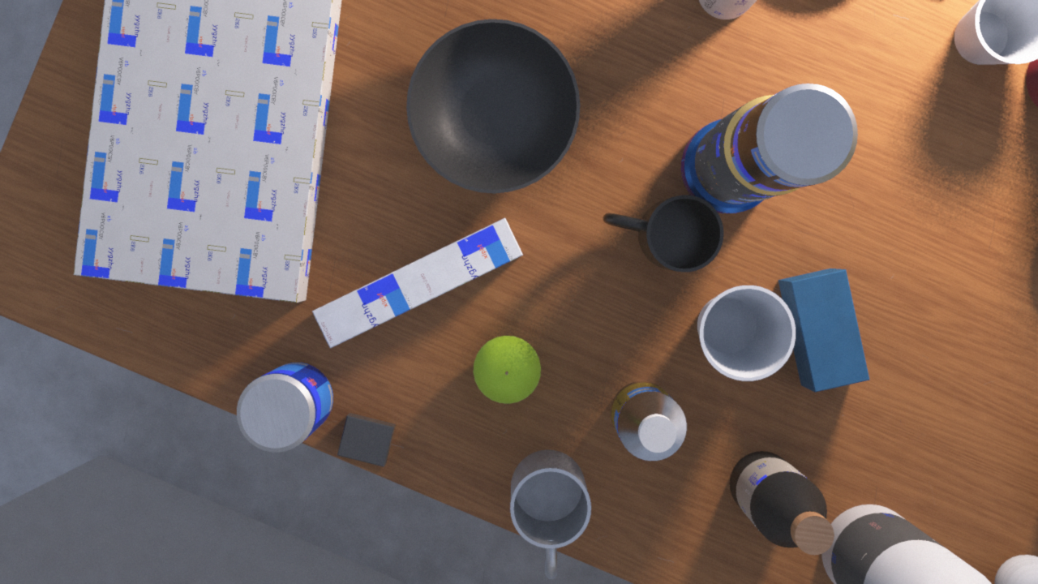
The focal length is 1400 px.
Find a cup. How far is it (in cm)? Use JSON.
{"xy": [747, 332], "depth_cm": 128.6}
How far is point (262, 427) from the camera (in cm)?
117.1
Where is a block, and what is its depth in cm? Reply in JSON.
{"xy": [825, 329], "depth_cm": 122.8}
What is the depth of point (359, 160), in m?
1.285
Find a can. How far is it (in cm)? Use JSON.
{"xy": [285, 406], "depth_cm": 117.0}
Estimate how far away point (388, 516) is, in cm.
224.0
